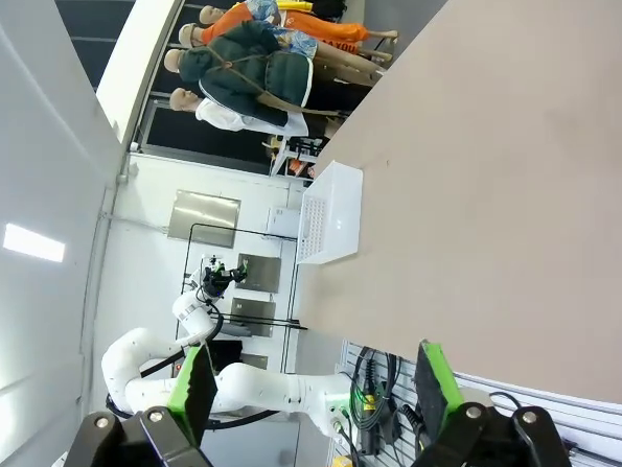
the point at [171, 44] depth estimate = 4.45 metres.
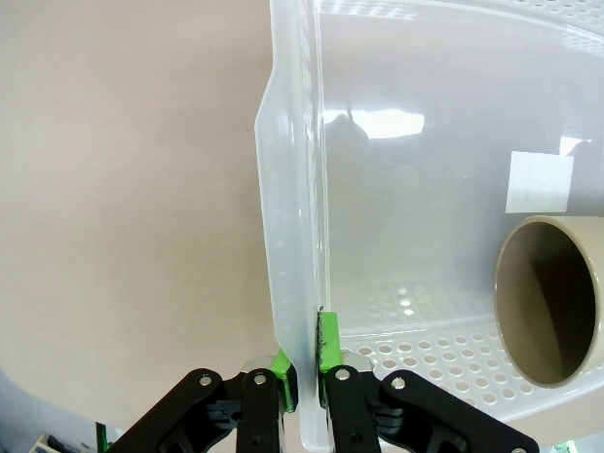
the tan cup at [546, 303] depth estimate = 0.18 metres.
